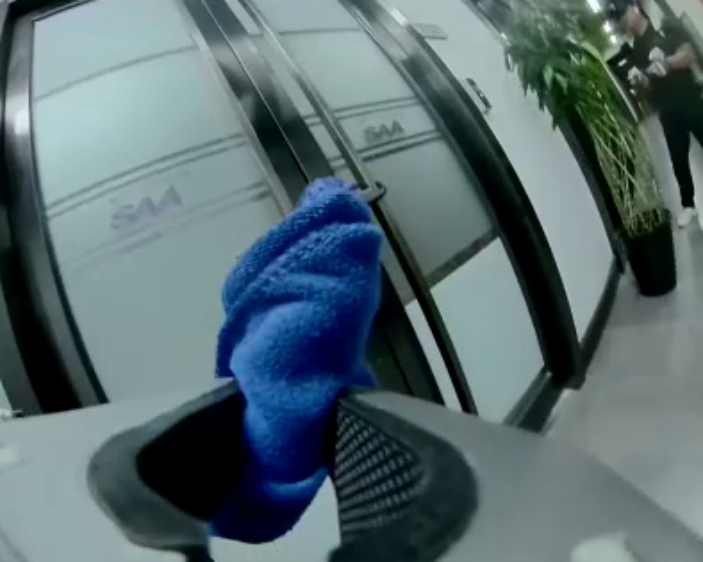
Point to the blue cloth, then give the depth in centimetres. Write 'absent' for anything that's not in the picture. (295, 323), 9.1 centimetres
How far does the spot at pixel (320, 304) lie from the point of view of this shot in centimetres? About 9.4 centimetres
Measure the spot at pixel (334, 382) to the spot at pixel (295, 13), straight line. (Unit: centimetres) About 139.2 centimetres
